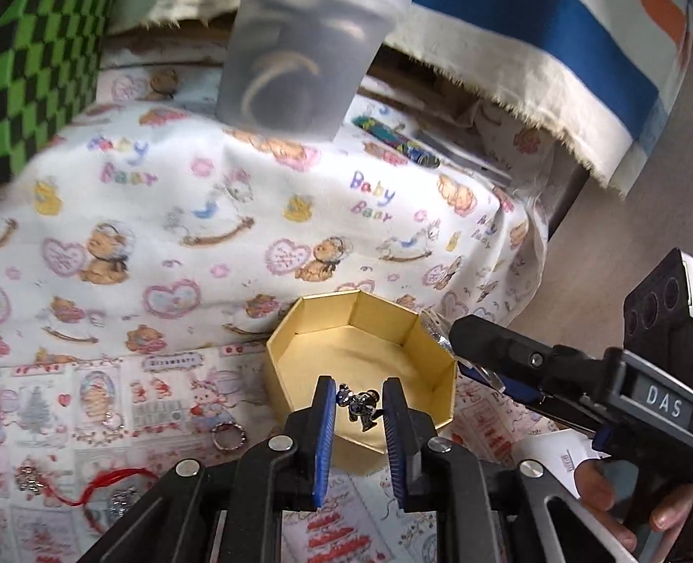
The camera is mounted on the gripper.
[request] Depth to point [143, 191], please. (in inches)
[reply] 4.3 in
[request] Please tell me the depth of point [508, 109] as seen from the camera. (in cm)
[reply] 16.3 cm
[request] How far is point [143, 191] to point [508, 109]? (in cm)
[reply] 21.9 cm
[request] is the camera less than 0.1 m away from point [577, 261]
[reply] nope
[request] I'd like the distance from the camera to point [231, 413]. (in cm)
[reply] 16.7 cm
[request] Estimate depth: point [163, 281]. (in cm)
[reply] 14.6 cm
